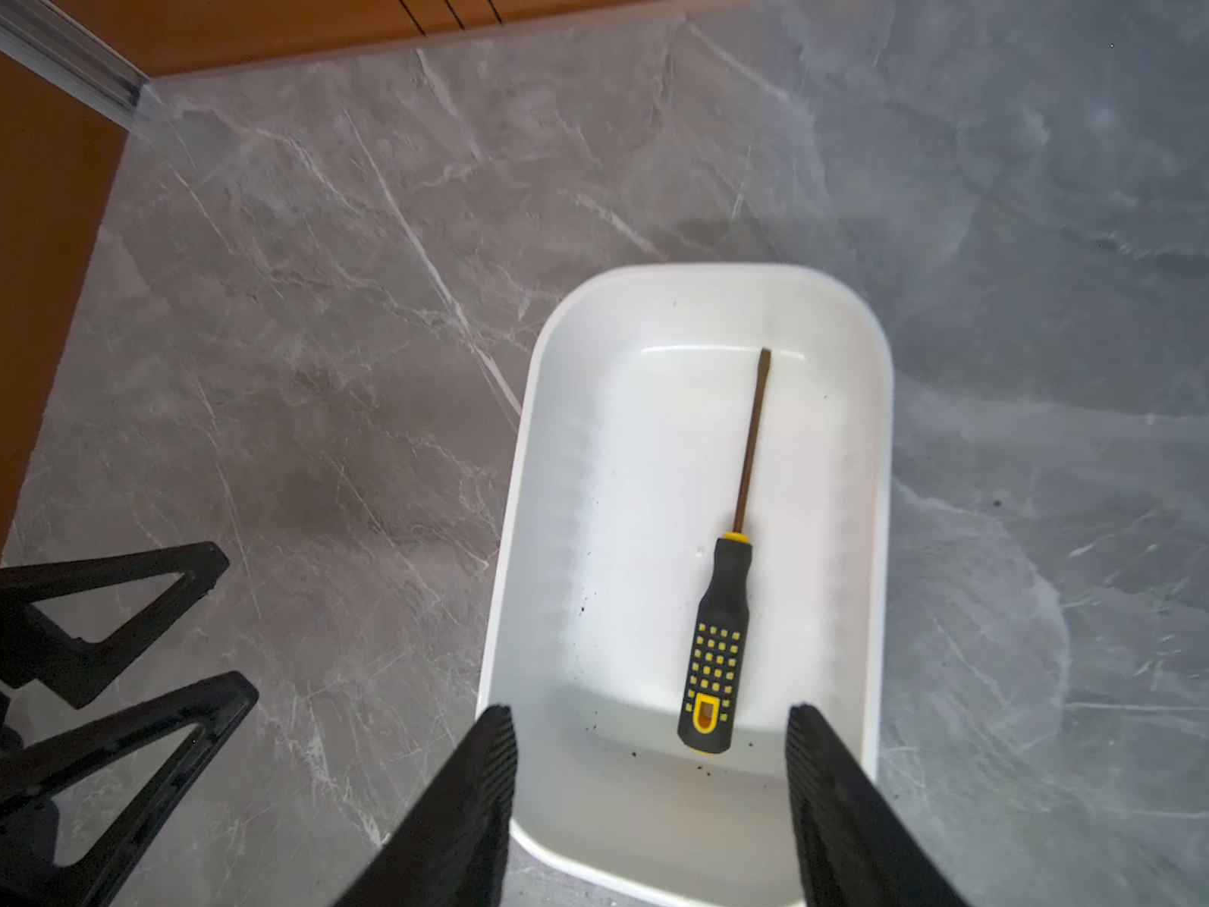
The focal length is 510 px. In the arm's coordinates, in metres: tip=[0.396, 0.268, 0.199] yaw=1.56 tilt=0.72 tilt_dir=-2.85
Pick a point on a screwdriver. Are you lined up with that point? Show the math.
Screwdriver: at (720, 636)
Going straight down, the gripper lands at: (745, 627)
Error right in the picture ≈ -0.012 m
Error up in the picture ≈ -0.004 m
Picture right, in the arm's axes = (cos(yaw), sin(yaw)) = (cos(1.56), sin(1.56)) = (0.011, 1.000)
Picture up, in the arm's axes = (-sin(yaw), cos(yaw)) = (-1.000, 0.011)
Move = error right × picture right + error up × picture up = -0.012 × (0.011, 1.000) + (-0.004) × (-1.000, 0.011) = (0.004, -0.012) m
New position = tip + move = (0.396, 0.268) + (0.004, -0.012) = (0.400, 0.256) m
Distance to move = √(0.004² + (-0.012)²) = 0.013 m
Lined up (within 0.02 m)? 0.013 < 0.02, so yes
